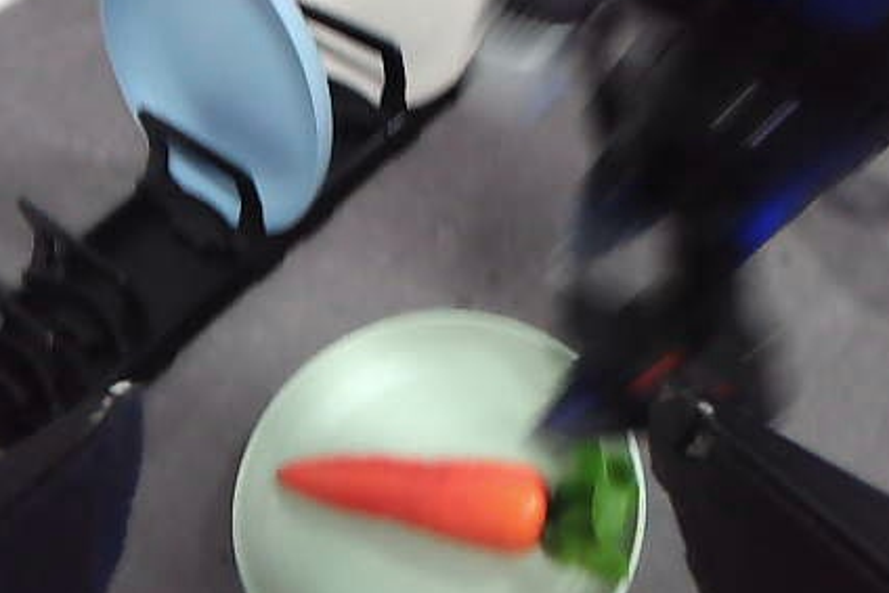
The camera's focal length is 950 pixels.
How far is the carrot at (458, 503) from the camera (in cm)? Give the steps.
Actual span ≈ 12.7 cm
Edge pixels: (299, 494), (546, 509)
Apparent span = sqrt((546 - 299)^2 + (509 - 494)^2) = 247 px
Distance = focal length * actual span / apparent span = 950 * 12.7 / 247 = 48.8 cm
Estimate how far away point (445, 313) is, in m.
0.56
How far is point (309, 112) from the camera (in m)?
0.52
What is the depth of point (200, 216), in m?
0.61
